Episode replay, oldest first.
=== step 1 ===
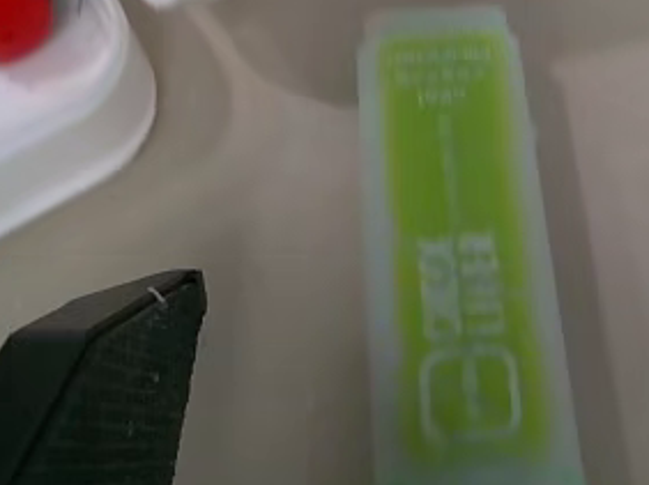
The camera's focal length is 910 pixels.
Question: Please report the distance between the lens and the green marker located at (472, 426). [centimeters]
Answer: 10.7 centimeters.

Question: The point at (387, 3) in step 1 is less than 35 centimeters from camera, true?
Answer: Yes.

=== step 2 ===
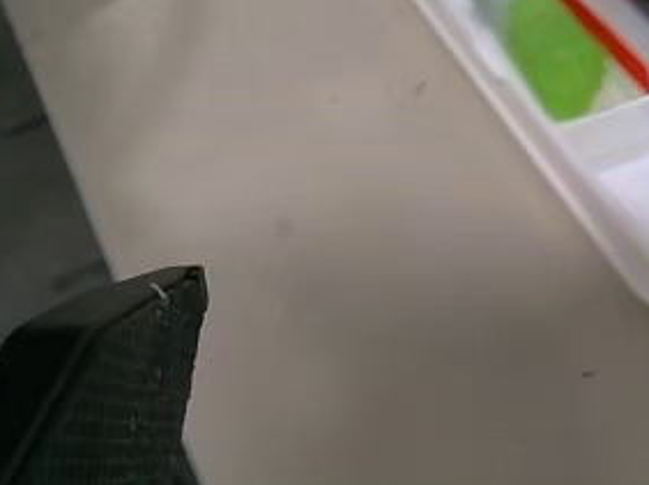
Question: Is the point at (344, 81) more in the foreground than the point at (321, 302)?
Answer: No.

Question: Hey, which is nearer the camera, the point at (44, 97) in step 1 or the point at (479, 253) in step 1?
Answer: The point at (479, 253) in step 1.

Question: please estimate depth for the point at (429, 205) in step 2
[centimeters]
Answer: 24.9 centimeters.

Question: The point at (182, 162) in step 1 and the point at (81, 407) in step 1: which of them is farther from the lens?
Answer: The point at (182, 162) in step 1.

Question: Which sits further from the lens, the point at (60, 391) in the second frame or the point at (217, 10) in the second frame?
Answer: The point at (217, 10) in the second frame.

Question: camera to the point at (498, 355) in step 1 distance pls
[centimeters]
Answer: 11.0 centimeters.

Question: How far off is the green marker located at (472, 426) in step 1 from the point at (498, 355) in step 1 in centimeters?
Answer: 0.9 centimeters.

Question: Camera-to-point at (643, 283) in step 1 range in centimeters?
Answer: 12.7 centimeters.

